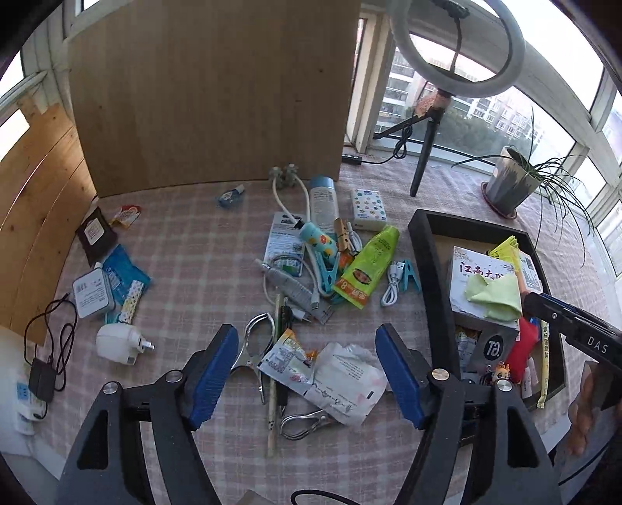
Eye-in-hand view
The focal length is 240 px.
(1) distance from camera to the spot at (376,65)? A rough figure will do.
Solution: 12 inches
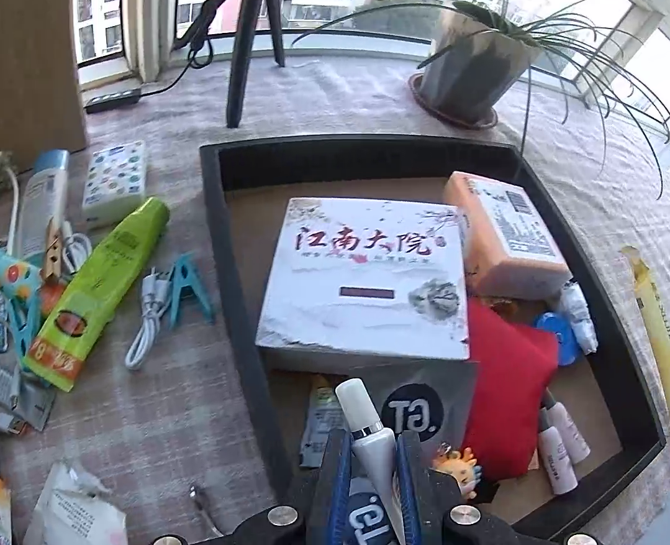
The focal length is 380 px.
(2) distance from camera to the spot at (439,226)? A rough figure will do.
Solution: 10 inches
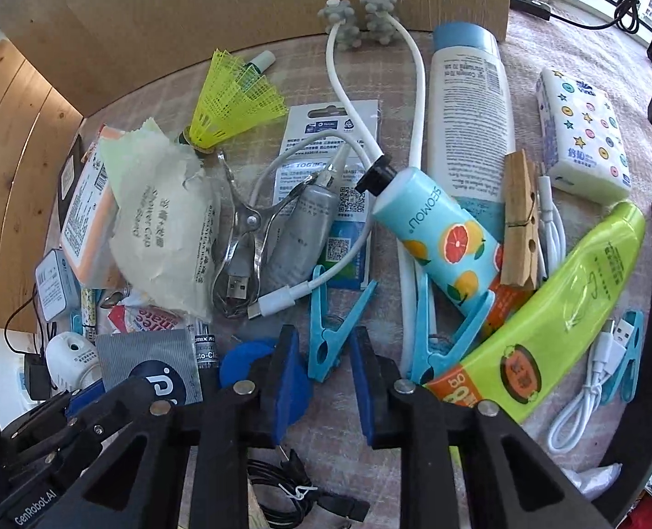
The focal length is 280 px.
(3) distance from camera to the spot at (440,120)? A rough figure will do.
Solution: 4 inches
